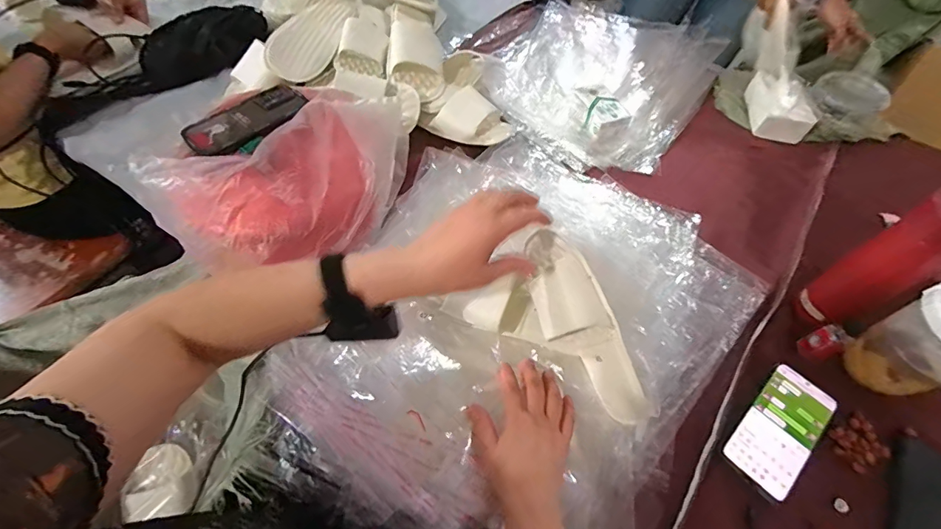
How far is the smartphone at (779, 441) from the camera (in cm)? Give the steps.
Edges: (813, 384), (750, 479)
True size across the line of sight ≈ 13.6 cm
Size in pixels = sqrt((813 - 750)^2 + (479 - 384)^2) = 114 px
Focal length ≈ 420 px
Distance = focal length * true size / size in pixels = 420 * 13.6 / 114 = 50.1 cm
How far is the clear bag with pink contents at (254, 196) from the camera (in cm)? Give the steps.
Edges: (152, 214), (400, 112)
True size across the line of sight ≈ 34.6 cm
Size in pixels = sqrt((400 - 152)^2 + (214 - 112)^2) = 268 px
Distance = focal length * true size / size in pixels = 420 * 34.6 / 268 = 54.2 cm
